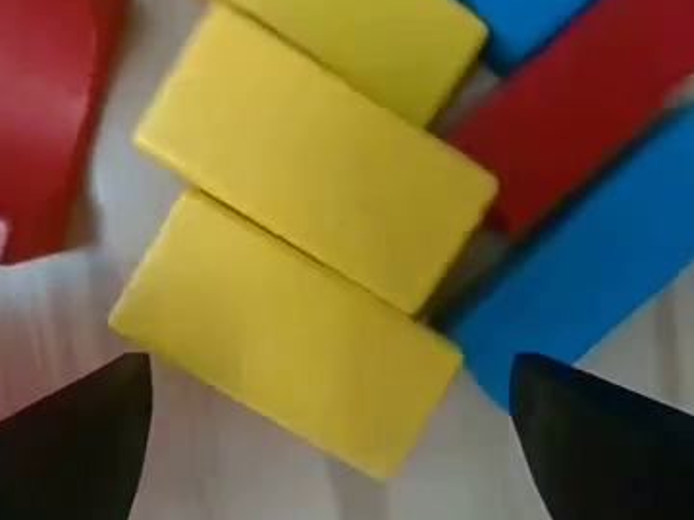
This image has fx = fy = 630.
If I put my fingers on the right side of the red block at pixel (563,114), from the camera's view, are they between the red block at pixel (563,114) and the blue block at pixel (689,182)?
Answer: yes
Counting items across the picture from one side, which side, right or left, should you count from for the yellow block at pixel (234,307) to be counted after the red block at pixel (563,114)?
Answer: right
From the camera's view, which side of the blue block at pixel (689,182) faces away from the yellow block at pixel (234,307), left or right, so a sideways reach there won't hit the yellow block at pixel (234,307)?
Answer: right
